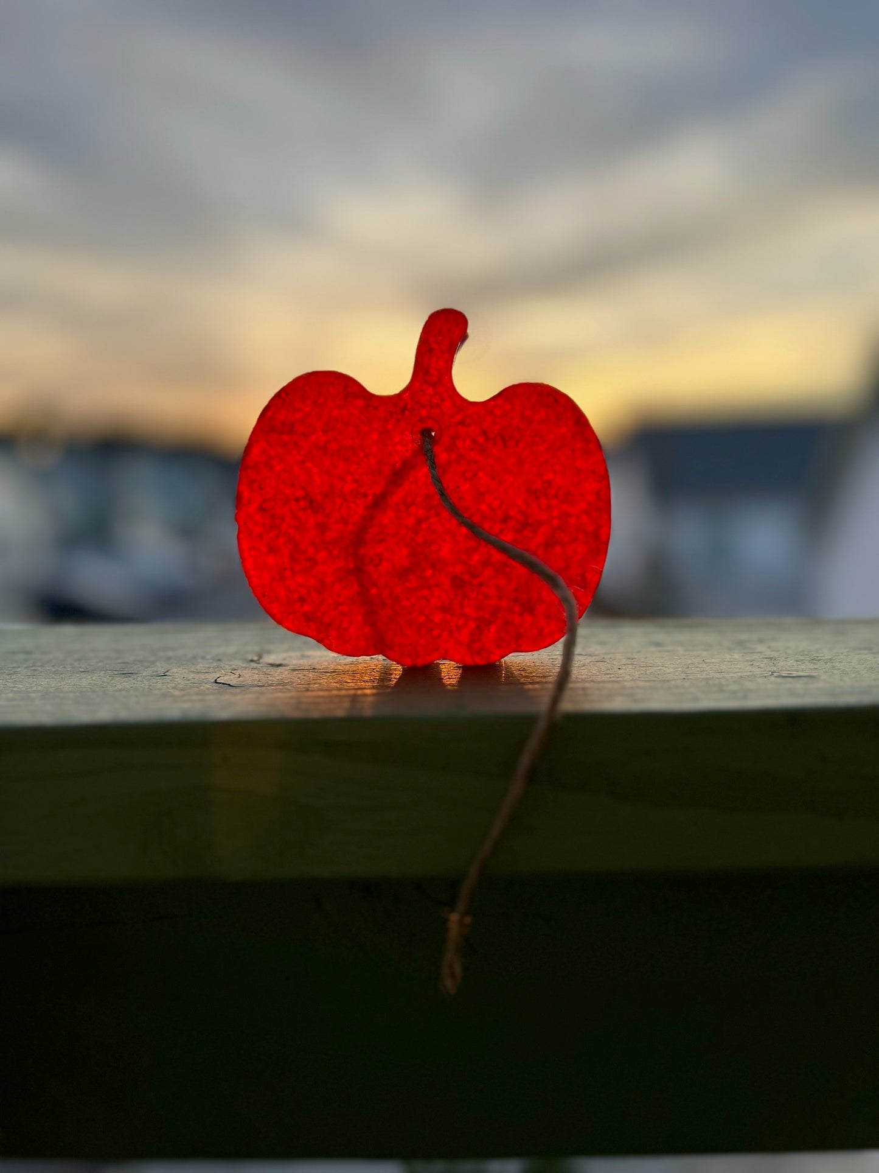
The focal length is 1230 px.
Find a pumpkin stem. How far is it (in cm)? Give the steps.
Pixel: (438, 349)
Edges: (423, 386), (454, 310)
Span in pixels = √((454 − 423)² + (386 − 310)²) = 82 px
Physical span ≈ 1.7 cm
Depth = focal length × physical span / span in pixels = 1230 × 1.7 / 82 = 25.5 cm
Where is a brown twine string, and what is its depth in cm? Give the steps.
Pixel: (533, 742)
Edges: (430, 433), (454, 991)
Span in pixels = √((454 − 430)² + (991 − 433)²) = 559 px
Physical span ≈ 9.1 cm
Depth = focal length × physical span / span in pixels = 1230 × 9.1 / 559 = 20.0 cm
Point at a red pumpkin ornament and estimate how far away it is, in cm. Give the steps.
Pixel: (392, 517)
Edges: (237, 511), (609, 514)
Span in pixels = √((609 − 237)² + (514 − 511)²) = 372 px
Physical span ≈ 7.6 cm
Depth = focal length × physical span / span in pixels = 1230 × 7.6 / 372 = 25.1 cm
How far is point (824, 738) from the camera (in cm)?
20.8
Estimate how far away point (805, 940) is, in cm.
23.1
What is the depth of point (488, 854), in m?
0.20
